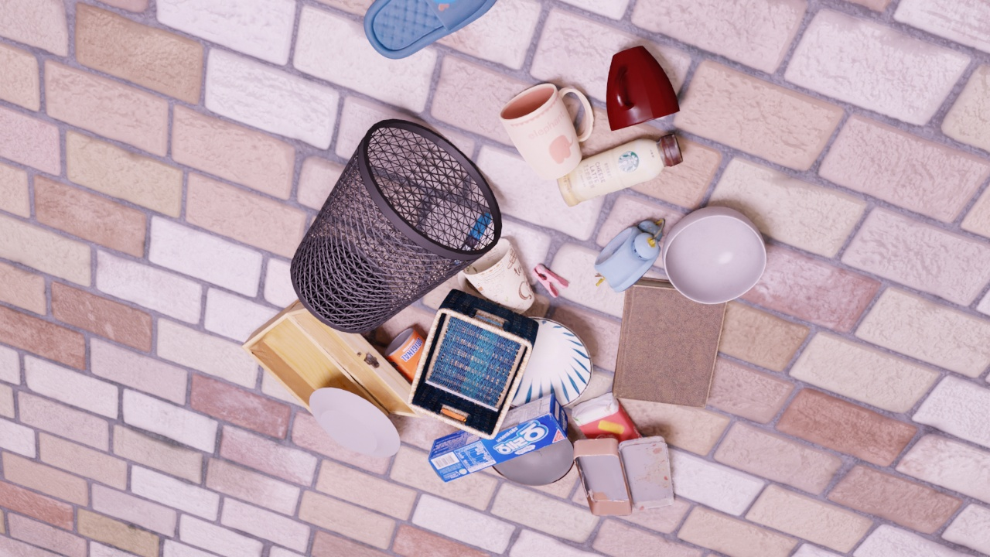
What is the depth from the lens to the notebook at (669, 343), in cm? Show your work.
Opposite edges: (665, 279), (648, 401)
Actual size across the line of sight: about 18.7 cm
Size in the image = sqrt((665 - 648)^2 + (401 - 279)^2) = 123 px
Focal length: about 710 px
Distance from the camera = focal length * actual size / size in the image = 710 * 18.7 / 123 = 107.9 cm
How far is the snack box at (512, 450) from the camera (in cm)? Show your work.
Opposite edges: (433, 469), (567, 417)
Actual size across the line of sight: about 22.5 cm
Size in the image = sqrt((567 - 433)^2 + (469 - 417)^2) = 144 px
Distance from the camera = focal length * actual size / size in the image = 710 * 22.5 / 144 = 110.9 cm
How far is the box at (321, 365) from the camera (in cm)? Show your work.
Opposite edges: (295, 301), (418, 416)
Actual size across the line of sight: about 27.8 cm
Size in the image = sqrt((418 - 295)^2 + (416 - 301)^2) = 168 px
Distance from the camera = focal length * actual size / size in the image = 710 * 27.8 / 168 = 117.5 cm
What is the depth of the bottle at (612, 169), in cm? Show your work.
Opposite edges: (559, 188), (679, 147)
Actual size across the line of sight: about 16.9 cm
Size in the image = sqrt((679 - 559)^2 + (188 - 147)^2) = 127 px
Distance from the camera = focal length * actual size / size in the image = 710 * 16.9 / 127 = 94.5 cm
